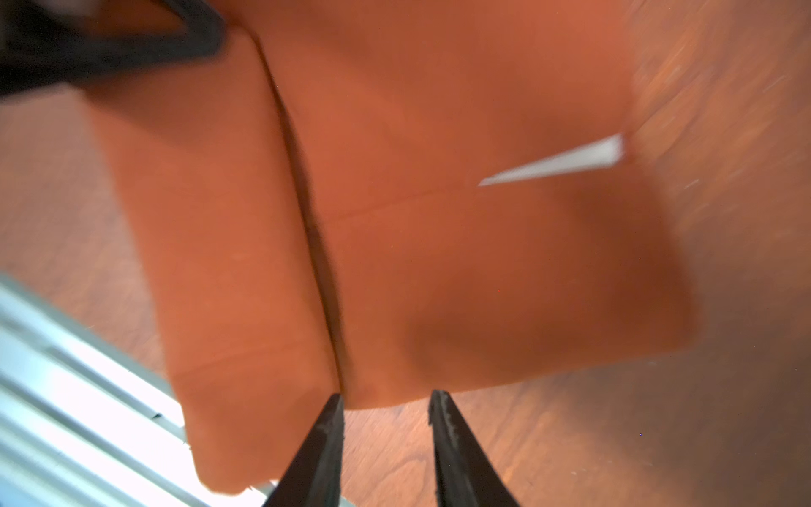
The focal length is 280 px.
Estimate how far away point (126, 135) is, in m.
0.138
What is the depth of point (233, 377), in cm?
14.3
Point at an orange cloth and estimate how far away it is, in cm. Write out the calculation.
Position in the image: (511, 282)
Opposite edges: (145, 271), (628, 125)
Size in the image = sqrt((628 - 145)^2 + (271 - 125)^2) = 505 px
Actual size ≈ 26.8 cm
Depth = focal length * actual size / size in the image = 280 * 26.8 / 505 = 14.9 cm
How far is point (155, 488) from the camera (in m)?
0.161
